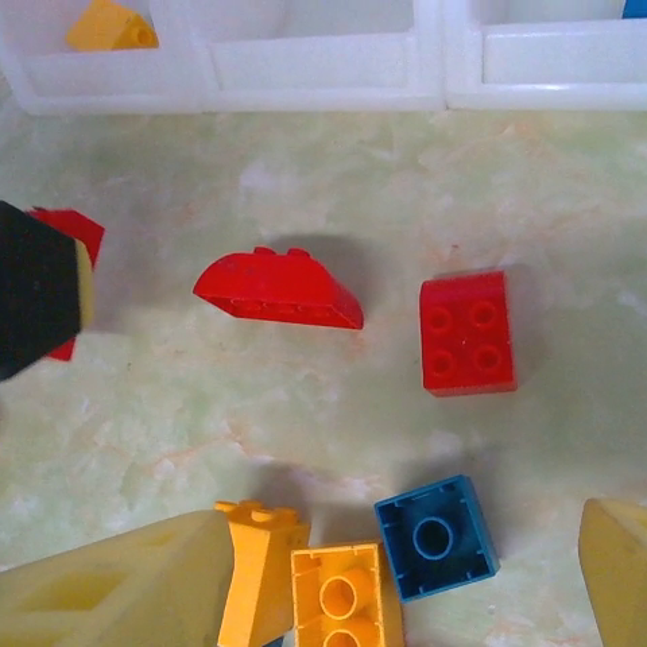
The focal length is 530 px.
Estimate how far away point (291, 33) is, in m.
0.28
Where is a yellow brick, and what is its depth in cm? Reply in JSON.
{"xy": [108, 26], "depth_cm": 27.8}
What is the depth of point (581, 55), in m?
0.18
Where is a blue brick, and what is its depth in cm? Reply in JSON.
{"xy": [440, 549], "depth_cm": 17.2}
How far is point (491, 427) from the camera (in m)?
0.20
